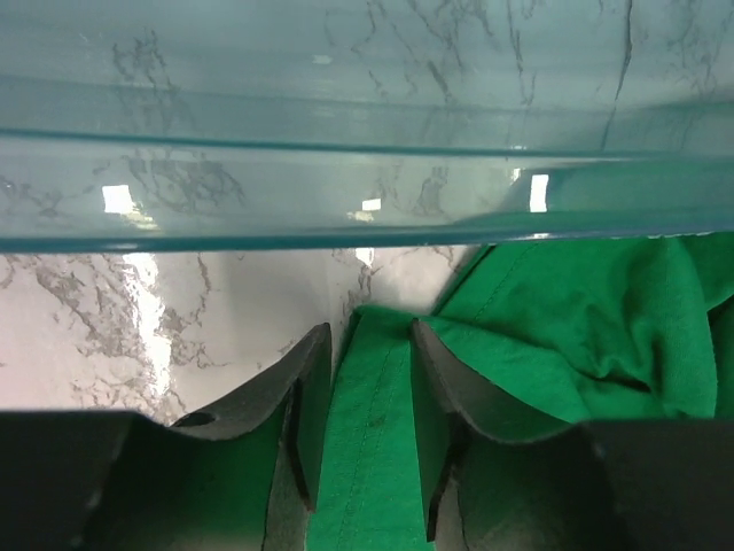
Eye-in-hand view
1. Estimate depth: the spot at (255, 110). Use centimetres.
12.5 centimetres
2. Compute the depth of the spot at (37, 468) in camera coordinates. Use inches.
1.2 inches
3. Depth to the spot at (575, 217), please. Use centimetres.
16.1 centimetres
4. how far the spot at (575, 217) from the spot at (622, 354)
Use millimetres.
60 millimetres
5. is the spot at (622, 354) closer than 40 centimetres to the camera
Yes
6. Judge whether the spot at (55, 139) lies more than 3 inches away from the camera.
Yes
